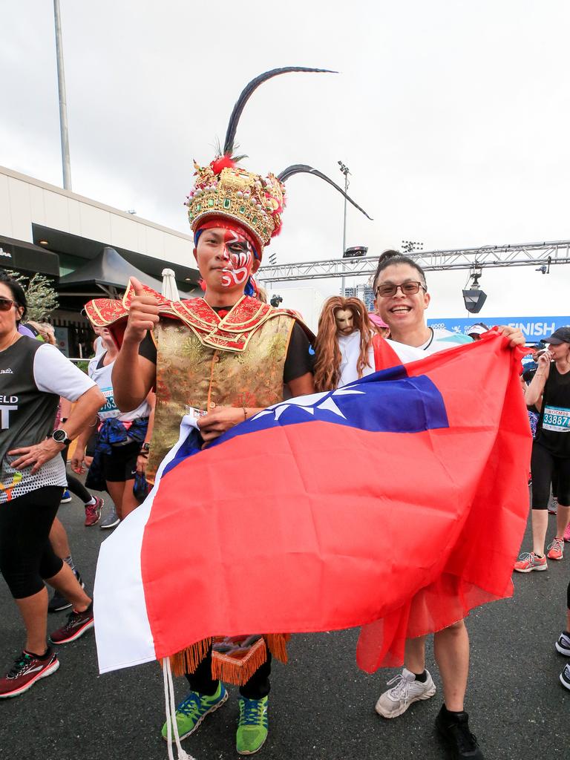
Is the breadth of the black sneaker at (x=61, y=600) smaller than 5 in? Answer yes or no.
yes
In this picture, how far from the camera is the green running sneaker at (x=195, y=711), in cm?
roughly 136.5 cm
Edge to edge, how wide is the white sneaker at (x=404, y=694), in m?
roughly 0.088 m
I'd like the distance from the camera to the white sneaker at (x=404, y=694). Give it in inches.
roughly 56.2 in
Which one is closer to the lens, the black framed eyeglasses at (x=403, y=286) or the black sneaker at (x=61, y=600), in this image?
the black framed eyeglasses
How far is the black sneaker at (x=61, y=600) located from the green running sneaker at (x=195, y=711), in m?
roughly 0.915 m
